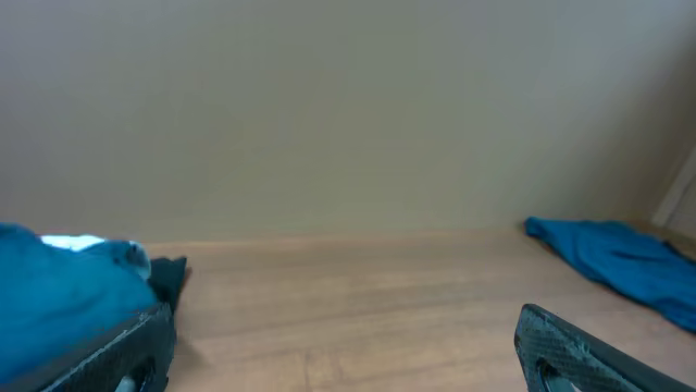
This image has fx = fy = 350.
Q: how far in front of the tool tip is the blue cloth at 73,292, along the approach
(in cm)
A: 16.3 centimeters
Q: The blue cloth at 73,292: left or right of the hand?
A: Left
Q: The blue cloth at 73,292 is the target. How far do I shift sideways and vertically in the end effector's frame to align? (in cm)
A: Left 23.7 centimeters, down 13.4 centimeters
